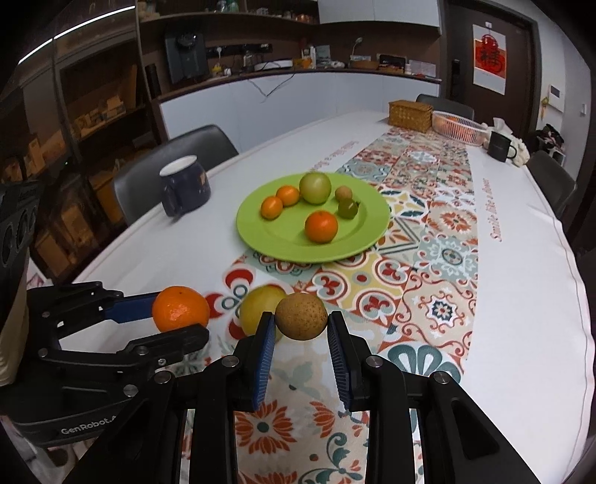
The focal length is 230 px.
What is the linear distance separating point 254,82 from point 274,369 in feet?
4.44

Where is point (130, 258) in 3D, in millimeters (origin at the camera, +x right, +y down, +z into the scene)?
(-292, 4, 313)

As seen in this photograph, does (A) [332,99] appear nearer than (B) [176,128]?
No

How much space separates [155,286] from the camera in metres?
0.27

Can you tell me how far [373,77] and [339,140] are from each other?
1.46 meters

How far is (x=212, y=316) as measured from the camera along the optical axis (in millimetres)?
231

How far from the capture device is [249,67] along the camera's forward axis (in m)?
1.16

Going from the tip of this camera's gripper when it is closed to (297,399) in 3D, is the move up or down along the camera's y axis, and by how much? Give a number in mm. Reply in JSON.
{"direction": "down", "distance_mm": 84}

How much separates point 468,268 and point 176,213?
46.1 centimetres

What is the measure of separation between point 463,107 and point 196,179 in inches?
54.42

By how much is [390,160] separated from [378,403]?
1.778 feet

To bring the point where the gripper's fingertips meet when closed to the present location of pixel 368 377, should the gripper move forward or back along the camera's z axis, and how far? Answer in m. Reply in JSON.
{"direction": "back", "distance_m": 0.057}

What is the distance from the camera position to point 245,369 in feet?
0.25

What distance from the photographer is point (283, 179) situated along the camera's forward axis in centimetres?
39.1

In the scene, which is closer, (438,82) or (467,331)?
(467,331)

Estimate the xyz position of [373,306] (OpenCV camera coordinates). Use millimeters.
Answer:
(74, 52, 224)

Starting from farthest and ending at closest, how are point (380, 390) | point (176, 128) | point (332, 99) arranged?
point (332, 99) > point (176, 128) > point (380, 390)

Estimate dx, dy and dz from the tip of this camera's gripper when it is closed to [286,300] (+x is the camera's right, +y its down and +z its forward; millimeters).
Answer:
(-9, -14, -14)

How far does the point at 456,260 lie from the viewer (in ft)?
0.83

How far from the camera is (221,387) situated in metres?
0.06

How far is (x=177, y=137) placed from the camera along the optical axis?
498 millimetres

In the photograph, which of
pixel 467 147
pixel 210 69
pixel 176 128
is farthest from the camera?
pixel 210 69

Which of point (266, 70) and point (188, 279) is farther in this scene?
point (266, 70)

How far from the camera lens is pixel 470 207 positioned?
0.34 meters

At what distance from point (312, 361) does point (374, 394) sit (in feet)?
0.44

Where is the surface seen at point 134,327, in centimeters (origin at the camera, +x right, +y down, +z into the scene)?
(-20.7, 8.8, 22.1)

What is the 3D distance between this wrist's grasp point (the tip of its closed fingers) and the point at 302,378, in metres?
0.09
